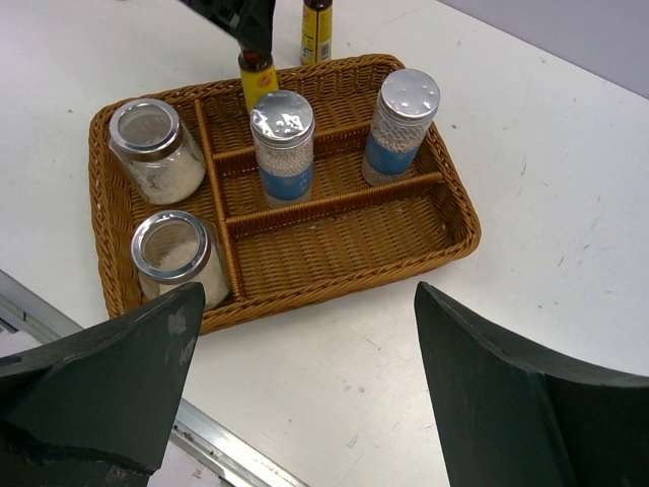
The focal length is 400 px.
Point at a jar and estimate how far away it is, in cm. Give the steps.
Pixel: (156, 149)
Edges: (125, 170), (187, 131)
Size in the image = sqrt((187 - 125)**2 + (170 - 131)**2) = 73 px
Physical size ~ 7.6 cm
Distance from the camera = focal length * physical size / size in the image = 400 * 7.6 / 73 = 41.6 cm
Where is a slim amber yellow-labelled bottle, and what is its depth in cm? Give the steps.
Pixel: (316, 36)
Edges: (302, 32), (331, 32)
Size in the image = 331 - 302 = 29 px
Physical size ~ 3.8 cm
Distance from the camera = focal length * physical size / size in the image = 400 * 3.8 / 29 = 52.4 cm
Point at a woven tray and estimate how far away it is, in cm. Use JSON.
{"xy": [359, 237], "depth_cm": 48.1}
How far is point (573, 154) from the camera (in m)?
0.551
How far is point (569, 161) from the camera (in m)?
0.547
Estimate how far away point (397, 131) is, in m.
0.392
